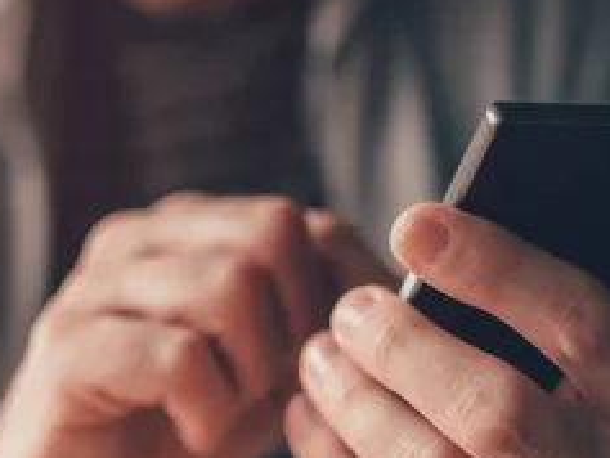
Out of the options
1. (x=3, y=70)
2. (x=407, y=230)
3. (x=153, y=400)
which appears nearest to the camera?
(x=407, y=230)

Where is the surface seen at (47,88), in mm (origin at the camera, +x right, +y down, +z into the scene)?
(-174, -95, 1025)

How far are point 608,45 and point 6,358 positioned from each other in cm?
47

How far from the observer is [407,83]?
3.37 feet

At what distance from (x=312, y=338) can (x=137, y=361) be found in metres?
0.07

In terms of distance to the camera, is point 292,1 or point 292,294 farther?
point 292,1

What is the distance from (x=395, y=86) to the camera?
3.38 feet

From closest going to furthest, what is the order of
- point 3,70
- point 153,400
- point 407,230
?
point 407,230 < point 153,400 < point 3,70

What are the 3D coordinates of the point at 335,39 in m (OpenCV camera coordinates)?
(0.02, -0.13, 1.02)

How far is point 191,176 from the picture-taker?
103 centimetres

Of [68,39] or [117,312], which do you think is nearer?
[117,312]

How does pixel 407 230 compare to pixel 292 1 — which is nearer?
pixel 407 230

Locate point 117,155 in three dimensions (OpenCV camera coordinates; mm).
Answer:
(-130, -50, 1040)

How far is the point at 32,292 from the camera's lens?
1.01m

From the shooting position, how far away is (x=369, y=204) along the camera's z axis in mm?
1008

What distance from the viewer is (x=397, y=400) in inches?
20.3

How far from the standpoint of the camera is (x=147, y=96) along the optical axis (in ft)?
3.44

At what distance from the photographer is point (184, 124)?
3.40 ft

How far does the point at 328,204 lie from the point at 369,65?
0.10 meters

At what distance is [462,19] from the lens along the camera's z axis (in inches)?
41.8

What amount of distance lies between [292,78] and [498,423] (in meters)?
0.61

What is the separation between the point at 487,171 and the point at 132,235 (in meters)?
0.21

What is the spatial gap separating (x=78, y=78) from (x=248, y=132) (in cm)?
13
